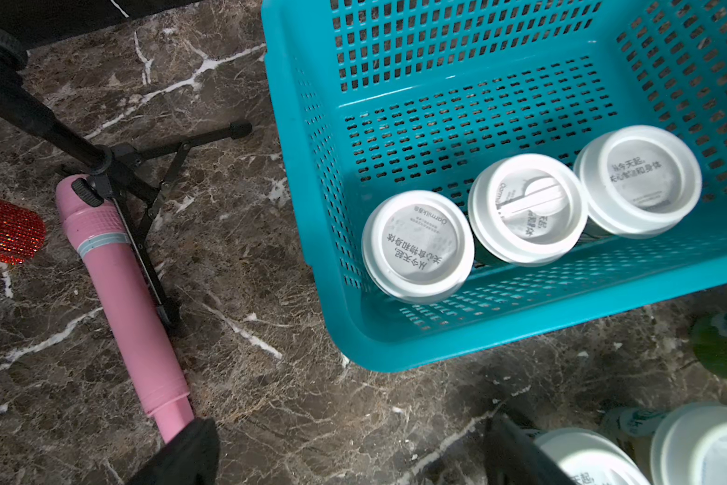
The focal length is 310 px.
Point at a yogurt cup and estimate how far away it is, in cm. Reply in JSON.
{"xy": [418, 235], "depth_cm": 20.8}
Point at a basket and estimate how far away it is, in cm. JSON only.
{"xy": [428, 80], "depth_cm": 31.3}
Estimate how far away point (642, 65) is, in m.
0.290
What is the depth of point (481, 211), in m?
0.206
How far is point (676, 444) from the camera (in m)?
0.174
